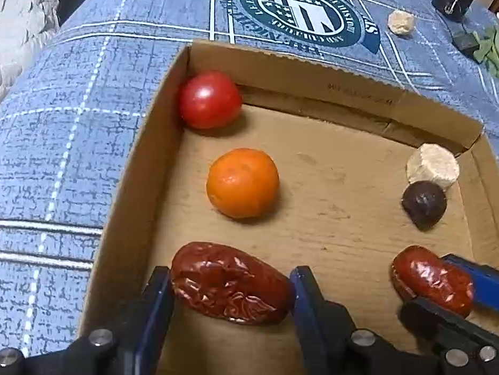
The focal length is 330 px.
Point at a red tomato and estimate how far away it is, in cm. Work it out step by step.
Position in the image: (209, 100)
Edge pixels: (178, 111), (240, 91)
Apparent size = sqrt((240 - 178)^2 + (111 - 91)^2) = 65 px
Actual size ≈ 3.2 cm
Depth = focal length * actual size / apparent size = 330 * 3.2 / 65 = 16.2 cm
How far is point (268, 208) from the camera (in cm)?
15.2
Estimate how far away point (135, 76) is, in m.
0.18
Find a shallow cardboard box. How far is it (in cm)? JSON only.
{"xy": [334, 86], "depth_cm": 16.7}
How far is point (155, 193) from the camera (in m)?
0.14
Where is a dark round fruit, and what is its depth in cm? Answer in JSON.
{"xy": [423, 202], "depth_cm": 14.9}
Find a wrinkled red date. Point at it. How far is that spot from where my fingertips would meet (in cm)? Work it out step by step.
Where the fingertips would meet: at (229, 274), depth ≈ 13.1 cm
Wrinkled red date: at (229, 290), depth ≈ 10.4 cm
Forward = object depth - fingertip depth = 10.4 - 13.1 = -2.7 cm
Right of the fingertips ≈ 0.0 cm
Down from the fingertips ≈ -0.2 cm
Total distance = sqrt(forward^2 + right^2 + down^2) = sqrt((-2.7)^2 + 0.0^2 + (-0.2)^2) = 2.7 cm
